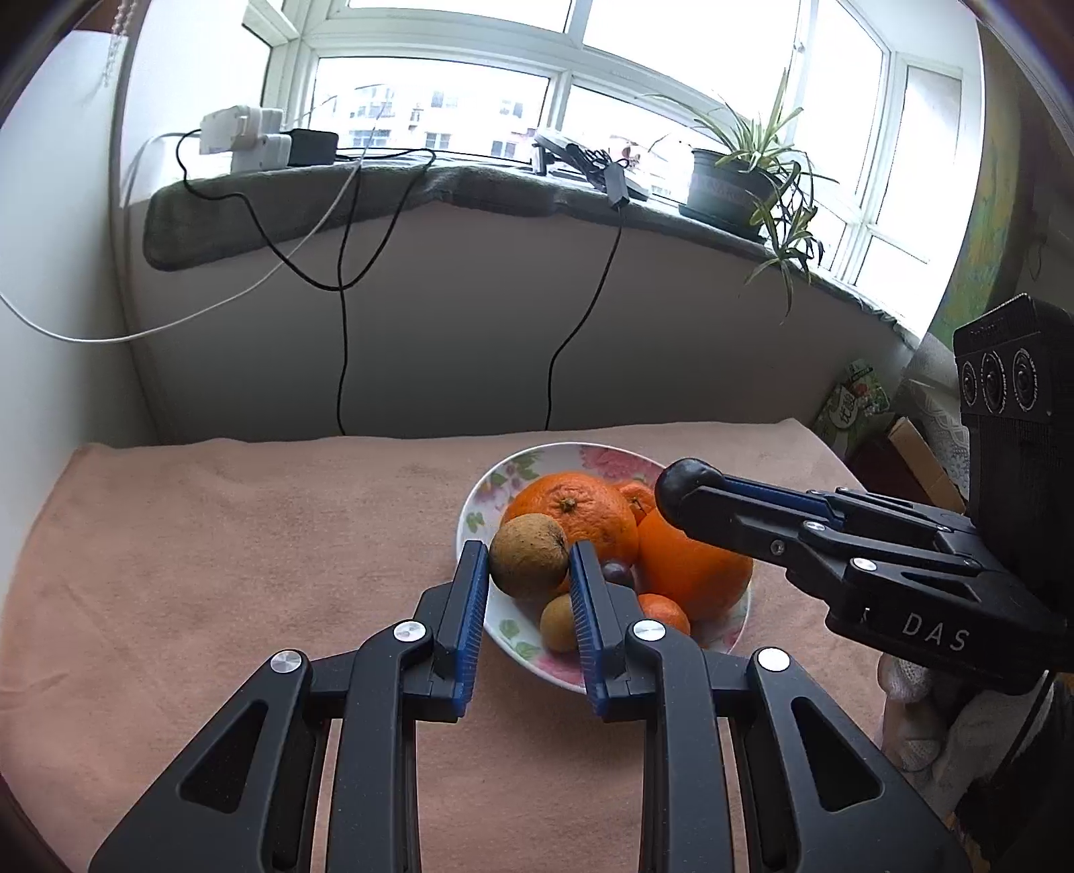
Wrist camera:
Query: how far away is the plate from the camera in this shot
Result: About 186 mm.
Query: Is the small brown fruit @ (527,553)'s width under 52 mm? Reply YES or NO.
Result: YES.
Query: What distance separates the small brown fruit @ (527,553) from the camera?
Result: About 111 mm.
